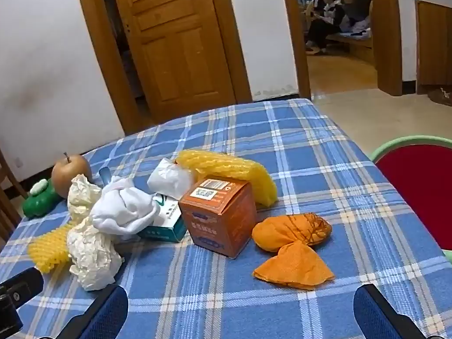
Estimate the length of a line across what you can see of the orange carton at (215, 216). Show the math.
Real size ≈ 6.1 cm
Edge pixels: (204, 248), (229, 179)
Apparent size = sqrt((229 - 204)^2 + (248 - 179)^2) = 73 px
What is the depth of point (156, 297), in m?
0.202
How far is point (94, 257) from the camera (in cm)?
19.9
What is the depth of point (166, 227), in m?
0.237
